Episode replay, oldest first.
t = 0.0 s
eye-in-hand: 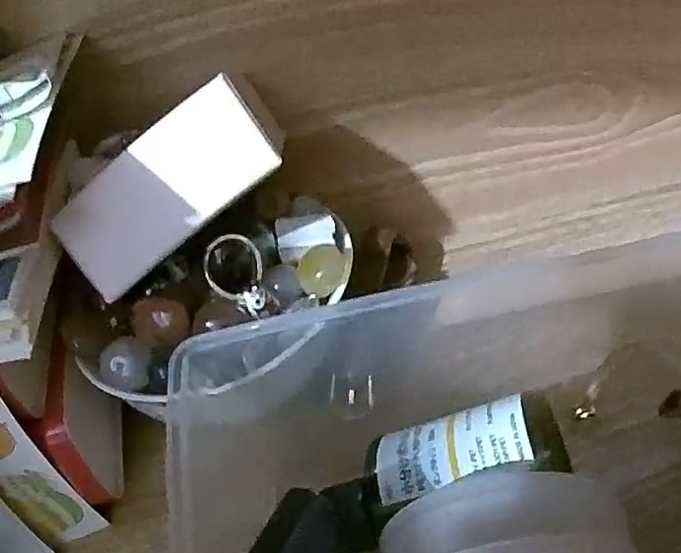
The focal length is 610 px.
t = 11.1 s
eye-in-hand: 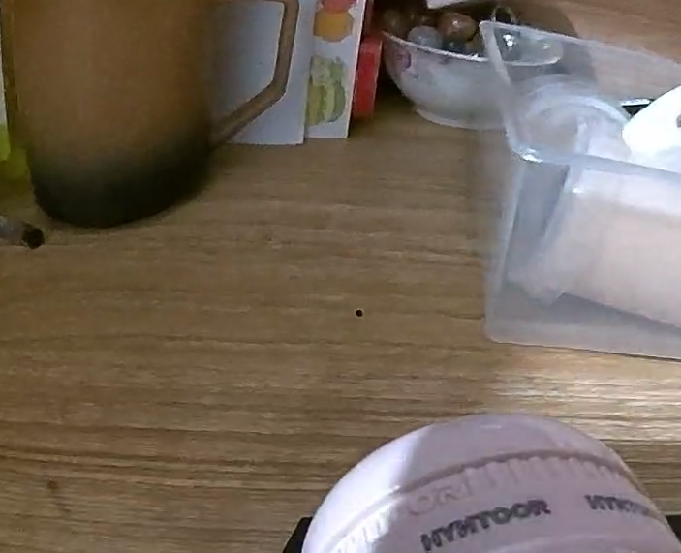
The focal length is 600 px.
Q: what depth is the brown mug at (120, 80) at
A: approximately 20.5cm
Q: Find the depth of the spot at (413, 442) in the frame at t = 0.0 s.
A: approximately 15.4cm
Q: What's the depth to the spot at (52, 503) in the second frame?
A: approximately 14.0cm
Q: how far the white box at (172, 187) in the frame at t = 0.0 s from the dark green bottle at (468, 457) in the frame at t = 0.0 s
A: approximately 11.3cm
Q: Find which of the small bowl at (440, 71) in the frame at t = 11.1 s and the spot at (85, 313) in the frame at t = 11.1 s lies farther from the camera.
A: the small bowl at (440, 71) in the frame at t = 11.1 s
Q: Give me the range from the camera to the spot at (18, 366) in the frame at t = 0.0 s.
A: approximately 15.9cm
